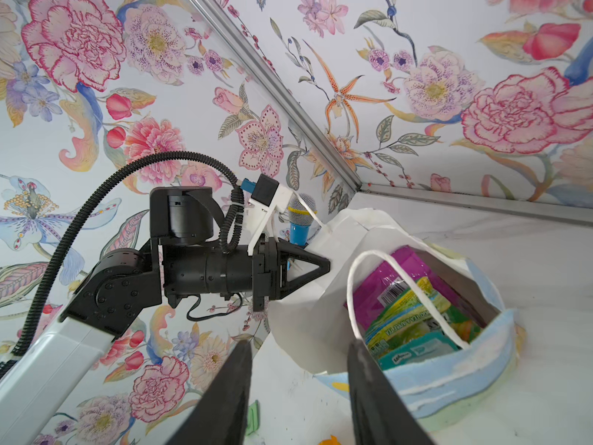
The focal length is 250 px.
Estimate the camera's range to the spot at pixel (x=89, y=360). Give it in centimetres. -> 25.8 cm
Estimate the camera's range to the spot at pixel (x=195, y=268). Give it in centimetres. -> 29.9 cm
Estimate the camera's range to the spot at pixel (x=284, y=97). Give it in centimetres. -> 62.6 cm
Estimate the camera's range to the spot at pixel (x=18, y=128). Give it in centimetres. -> 43.0 cm
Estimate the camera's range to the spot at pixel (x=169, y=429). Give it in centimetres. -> 68.2 cm
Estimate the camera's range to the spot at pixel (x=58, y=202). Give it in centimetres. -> 47.7 cm
